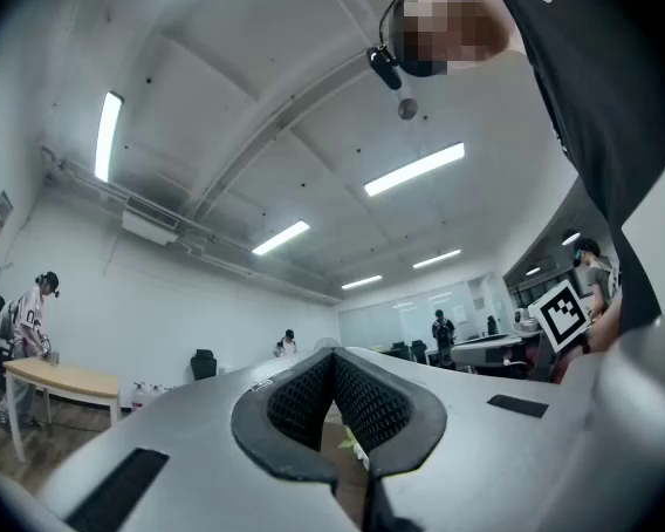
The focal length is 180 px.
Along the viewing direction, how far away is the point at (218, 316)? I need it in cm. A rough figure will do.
Approx. 319 cm.

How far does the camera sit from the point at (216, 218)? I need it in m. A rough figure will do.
Approx. 3.23 m.

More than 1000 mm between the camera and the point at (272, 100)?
Yes.

